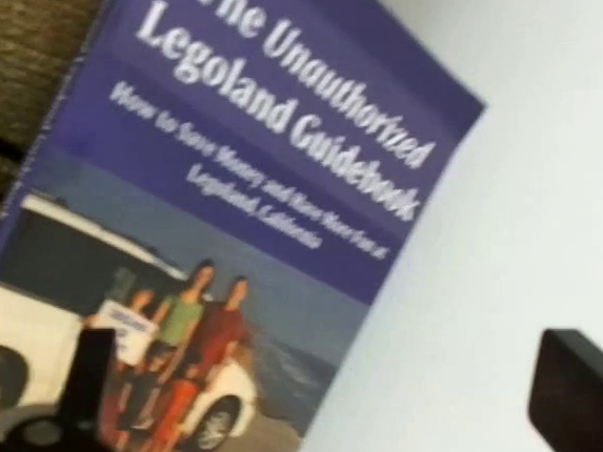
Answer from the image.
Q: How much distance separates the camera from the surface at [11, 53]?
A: The surface at [11, 53] has a depth from the camera of 20.6 centimeters.
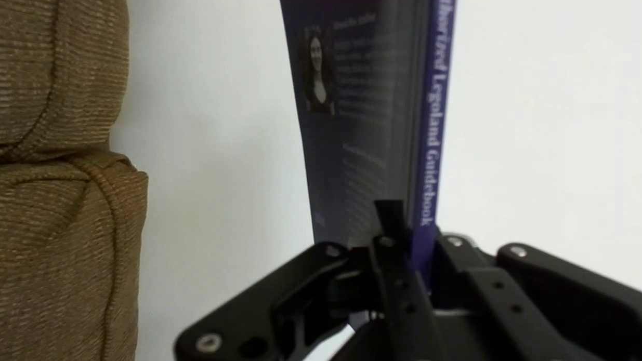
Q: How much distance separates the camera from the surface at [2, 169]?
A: The surface at [2, 169] has a depth from the camera of 22.8 centimeters.
